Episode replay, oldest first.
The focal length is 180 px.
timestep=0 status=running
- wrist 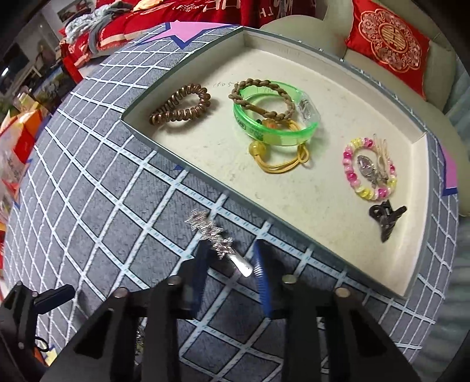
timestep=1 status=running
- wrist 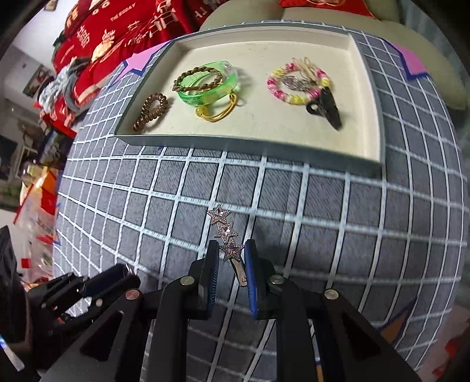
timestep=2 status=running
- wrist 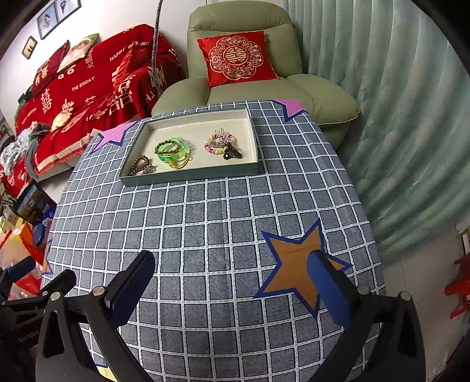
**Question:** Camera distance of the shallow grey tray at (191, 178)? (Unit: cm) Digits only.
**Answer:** 34

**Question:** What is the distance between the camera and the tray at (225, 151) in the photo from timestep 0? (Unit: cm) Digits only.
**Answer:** 14

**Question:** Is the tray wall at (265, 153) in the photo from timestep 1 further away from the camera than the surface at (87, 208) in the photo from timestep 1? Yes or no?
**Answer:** no

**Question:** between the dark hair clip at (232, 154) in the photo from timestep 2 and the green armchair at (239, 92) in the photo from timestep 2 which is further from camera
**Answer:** green armchair

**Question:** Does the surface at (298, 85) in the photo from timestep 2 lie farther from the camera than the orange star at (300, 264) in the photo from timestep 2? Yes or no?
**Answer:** yes

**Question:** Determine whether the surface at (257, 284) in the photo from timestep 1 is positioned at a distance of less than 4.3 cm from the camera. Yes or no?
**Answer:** no

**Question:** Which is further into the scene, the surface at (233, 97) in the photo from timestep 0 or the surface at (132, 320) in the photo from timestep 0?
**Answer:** surface at (233, 97) in the photo from timestep 0

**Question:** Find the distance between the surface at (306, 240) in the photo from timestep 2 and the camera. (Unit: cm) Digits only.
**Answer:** 26

